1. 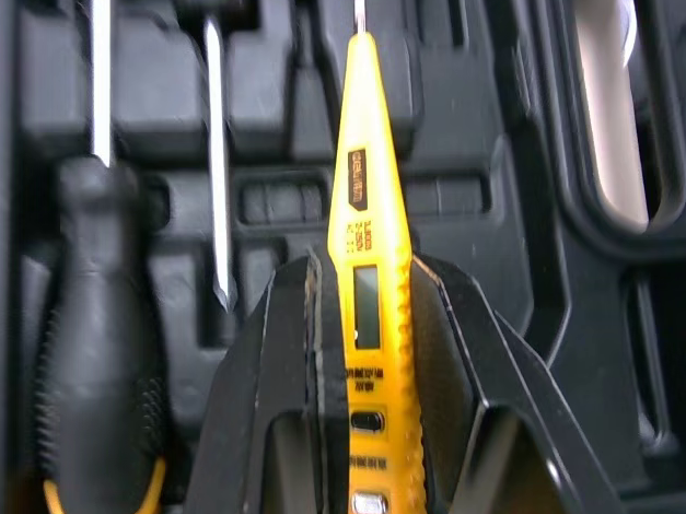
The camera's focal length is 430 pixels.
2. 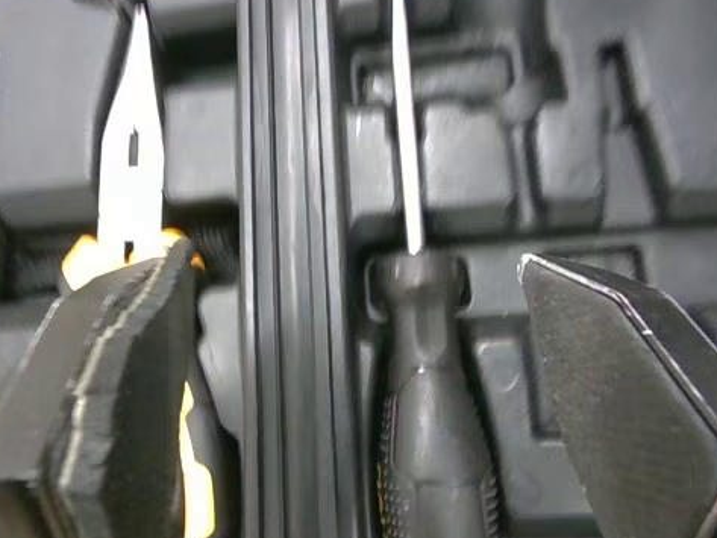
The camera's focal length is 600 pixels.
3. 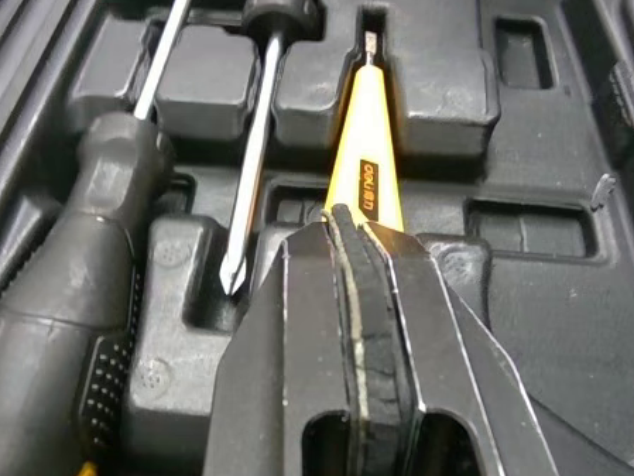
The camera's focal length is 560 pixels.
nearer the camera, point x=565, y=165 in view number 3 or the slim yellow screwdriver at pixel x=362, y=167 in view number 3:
the slim yellow screwdriver at pixel x=362, y=167 in view number 3
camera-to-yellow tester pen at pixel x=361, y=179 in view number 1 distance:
10.0 centimeters
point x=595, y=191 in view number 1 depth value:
10.9 centimeters
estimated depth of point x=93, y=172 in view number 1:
9.9 centimeters
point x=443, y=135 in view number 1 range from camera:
12.7 centimeters
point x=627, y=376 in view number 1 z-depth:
11.8 centimeters
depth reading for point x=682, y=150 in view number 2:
13.9 centimeters
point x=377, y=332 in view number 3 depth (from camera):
6.4 centimeters
